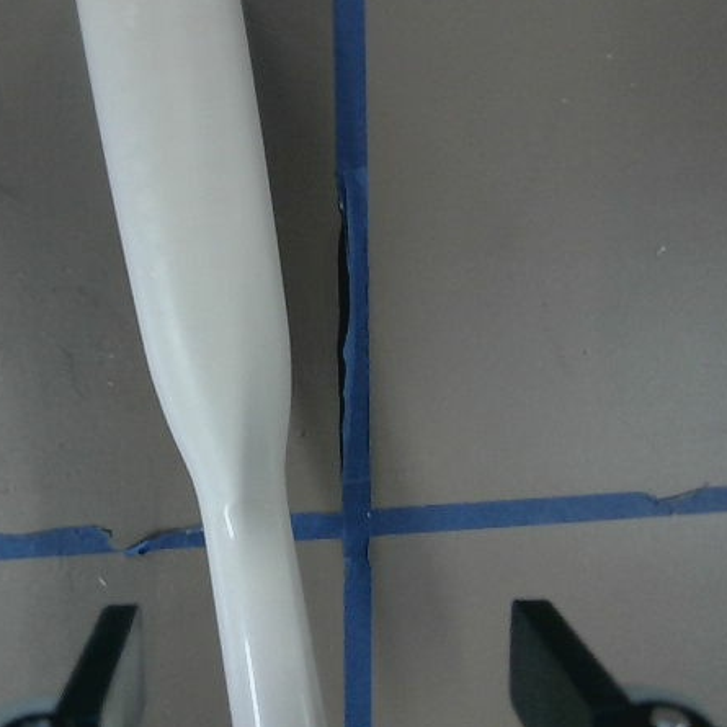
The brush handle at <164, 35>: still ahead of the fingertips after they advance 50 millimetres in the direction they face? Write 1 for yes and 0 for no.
0
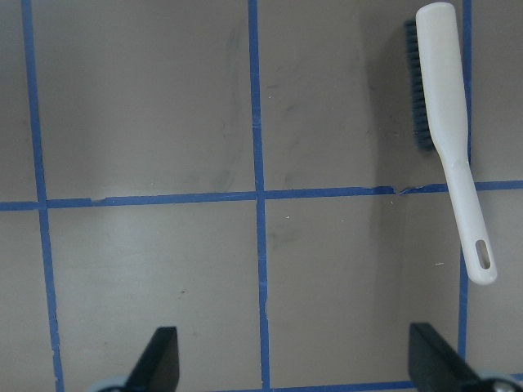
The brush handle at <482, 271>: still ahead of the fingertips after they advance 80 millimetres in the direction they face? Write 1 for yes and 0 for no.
1
